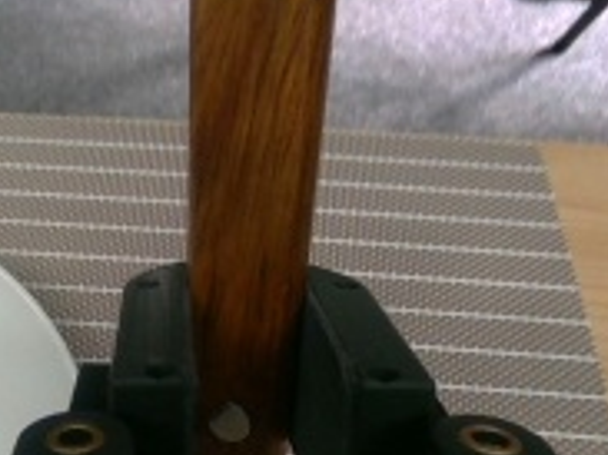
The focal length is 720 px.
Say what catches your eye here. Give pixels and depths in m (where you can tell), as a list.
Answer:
- striped placemat [463, 230]: 0.260 m
- wooden handle [264, 111]

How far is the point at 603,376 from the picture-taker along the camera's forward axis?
0.23 metres

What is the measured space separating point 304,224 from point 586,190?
8.52 inches

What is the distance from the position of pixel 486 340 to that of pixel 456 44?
111.8cm

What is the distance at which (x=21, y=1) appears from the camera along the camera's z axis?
1237 mm

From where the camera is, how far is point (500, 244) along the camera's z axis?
0.26 metres

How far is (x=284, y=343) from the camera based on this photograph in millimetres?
90

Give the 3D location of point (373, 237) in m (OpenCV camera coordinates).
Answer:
(0.022, 0.004, 0.253)

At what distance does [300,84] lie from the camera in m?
0.08

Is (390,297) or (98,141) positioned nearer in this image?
(390,297)

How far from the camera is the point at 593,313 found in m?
0.25

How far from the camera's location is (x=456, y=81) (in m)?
1.23

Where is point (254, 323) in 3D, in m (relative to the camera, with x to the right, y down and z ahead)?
(-0.006, 0.012, 0.088)

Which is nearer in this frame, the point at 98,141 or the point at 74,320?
the point at 74,320

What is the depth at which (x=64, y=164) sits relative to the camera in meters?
0.25

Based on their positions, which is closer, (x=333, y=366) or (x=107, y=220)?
(x=333, y=366)

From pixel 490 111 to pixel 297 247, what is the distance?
115.9 centimetres

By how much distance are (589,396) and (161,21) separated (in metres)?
1.14
